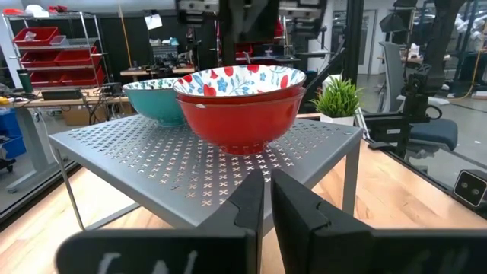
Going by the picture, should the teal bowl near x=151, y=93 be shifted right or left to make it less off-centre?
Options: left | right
right
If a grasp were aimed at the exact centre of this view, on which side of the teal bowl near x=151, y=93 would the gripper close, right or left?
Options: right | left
right
